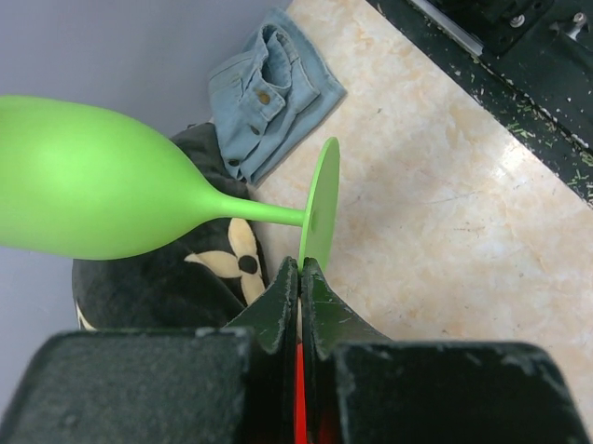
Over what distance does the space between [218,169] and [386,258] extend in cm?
31.0

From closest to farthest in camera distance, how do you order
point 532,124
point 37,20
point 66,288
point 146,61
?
point 532,124 < point 37,20 < point 146,61 < point 66,288

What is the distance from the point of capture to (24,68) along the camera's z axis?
0.558 meters

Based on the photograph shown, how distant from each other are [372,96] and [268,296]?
0.447 meters

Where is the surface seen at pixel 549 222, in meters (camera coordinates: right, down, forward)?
(0.248, 0.000, 0.351)

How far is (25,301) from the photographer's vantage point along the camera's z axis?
0.655m

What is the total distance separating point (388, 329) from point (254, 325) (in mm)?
400

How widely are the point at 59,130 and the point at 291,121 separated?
43.3cm

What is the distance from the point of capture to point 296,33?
1.879 feet

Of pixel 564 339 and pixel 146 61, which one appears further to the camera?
pixel 146 61

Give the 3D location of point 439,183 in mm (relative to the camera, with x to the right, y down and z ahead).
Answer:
(168, -45, 424)

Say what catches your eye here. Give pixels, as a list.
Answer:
- green wine glass (91, 184)

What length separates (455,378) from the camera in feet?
0.103

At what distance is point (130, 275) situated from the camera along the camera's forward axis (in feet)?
1.574

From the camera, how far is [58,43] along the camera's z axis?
0.550m

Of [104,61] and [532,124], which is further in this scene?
[104,61]

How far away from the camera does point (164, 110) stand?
2.388 feet

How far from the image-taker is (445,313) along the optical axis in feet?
1.334
